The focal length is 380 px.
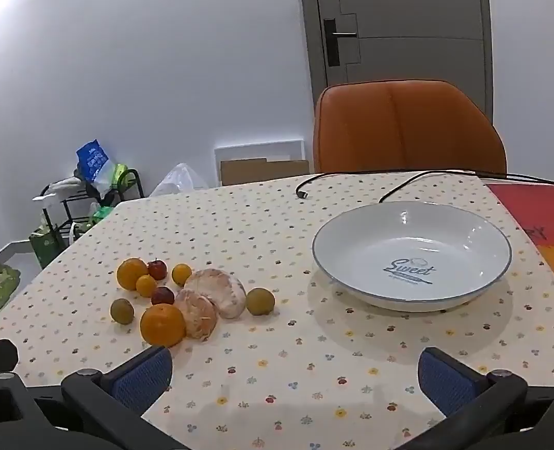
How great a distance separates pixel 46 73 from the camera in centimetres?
188.2

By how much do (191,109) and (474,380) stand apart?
197.1cm

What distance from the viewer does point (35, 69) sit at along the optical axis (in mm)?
1877

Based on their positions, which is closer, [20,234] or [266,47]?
[266,47]

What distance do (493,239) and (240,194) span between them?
440 millimetres

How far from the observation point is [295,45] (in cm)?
168.8

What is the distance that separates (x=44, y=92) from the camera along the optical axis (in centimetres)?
193.6

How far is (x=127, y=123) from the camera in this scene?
196.3cm

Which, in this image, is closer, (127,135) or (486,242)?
(486,242)

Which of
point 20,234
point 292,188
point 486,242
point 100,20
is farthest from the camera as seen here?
point 20,234

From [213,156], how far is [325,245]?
1660 millimetres

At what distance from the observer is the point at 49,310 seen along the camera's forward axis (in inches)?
16.61

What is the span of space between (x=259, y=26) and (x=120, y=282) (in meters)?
1.606

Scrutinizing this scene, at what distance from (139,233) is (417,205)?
424 millimetres

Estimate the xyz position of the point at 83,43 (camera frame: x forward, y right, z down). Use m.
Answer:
(1.785, -1.081, -1.034)

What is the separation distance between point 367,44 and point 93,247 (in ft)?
5.072

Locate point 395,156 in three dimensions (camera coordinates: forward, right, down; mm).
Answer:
(831, 265, -158)

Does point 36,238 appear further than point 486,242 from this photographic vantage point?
Yes

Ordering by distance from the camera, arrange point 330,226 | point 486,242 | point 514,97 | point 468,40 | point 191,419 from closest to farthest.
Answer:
point 191,419 < point 486,242 < point 330,226 < point 514,97 < point 468,40

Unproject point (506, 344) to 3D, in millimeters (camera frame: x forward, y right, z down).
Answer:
(273, 195, 98)

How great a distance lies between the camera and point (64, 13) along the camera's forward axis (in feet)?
5.628

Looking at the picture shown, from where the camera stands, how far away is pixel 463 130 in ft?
2.643

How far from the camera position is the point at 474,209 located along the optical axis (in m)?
0.514
